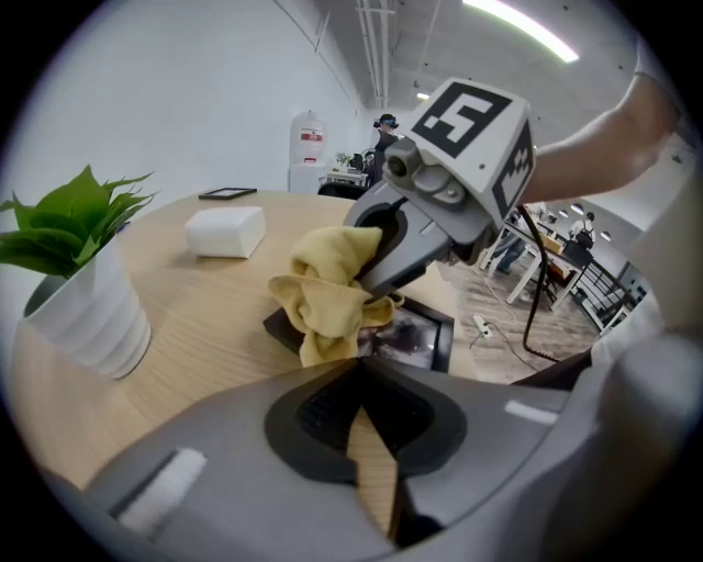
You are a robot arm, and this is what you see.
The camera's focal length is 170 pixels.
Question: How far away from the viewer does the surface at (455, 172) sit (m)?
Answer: 0.08 meters

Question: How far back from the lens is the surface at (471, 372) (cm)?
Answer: 13 centimeters

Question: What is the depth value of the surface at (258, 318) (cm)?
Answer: 15 centimeters

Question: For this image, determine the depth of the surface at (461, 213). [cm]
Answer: 10 centimeters

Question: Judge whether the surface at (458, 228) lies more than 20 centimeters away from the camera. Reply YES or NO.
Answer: NO

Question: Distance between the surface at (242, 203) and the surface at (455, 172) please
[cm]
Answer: 60 centimeters

